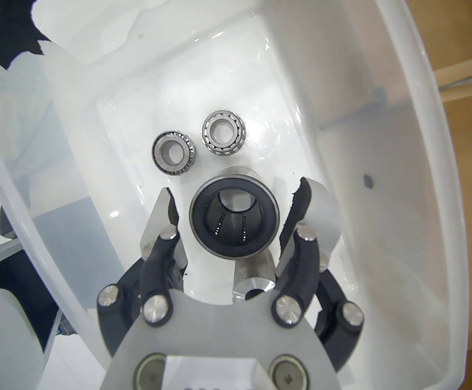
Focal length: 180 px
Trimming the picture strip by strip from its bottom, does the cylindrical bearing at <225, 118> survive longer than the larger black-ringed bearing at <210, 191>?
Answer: Yes
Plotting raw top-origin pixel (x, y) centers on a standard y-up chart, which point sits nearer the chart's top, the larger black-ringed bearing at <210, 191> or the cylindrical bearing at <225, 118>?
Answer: The larger black-ringed bearing
